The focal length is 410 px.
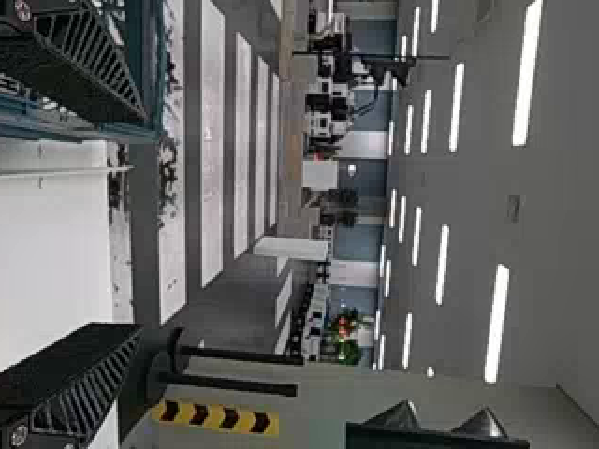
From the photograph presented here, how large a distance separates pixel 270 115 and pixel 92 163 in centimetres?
520.7

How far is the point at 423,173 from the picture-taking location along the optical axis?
833.3 centimetres

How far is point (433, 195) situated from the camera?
7.35 meters

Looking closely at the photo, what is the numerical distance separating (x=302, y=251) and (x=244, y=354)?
245.5 centimetres

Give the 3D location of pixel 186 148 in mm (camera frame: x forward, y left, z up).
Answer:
(2782, 785, 526)

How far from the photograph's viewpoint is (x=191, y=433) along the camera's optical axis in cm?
242.8

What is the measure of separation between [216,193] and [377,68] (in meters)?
3.93

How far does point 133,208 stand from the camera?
2132 mm

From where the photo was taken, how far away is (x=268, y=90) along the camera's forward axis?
17.761ft

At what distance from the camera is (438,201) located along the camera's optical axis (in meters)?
7.00

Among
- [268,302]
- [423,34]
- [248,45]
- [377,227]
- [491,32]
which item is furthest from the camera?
[377,227]

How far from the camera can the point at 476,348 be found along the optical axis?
4.68 meters

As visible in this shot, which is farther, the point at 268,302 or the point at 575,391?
the point at 268,302

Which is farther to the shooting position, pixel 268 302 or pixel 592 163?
pixel 268 302

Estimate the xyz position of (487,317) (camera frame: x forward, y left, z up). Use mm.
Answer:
(4397, -2009, -993)

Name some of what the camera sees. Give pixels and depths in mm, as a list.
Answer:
- crate (58,122): 301 mm

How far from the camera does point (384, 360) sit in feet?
37.29

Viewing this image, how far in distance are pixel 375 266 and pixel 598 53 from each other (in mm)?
11645
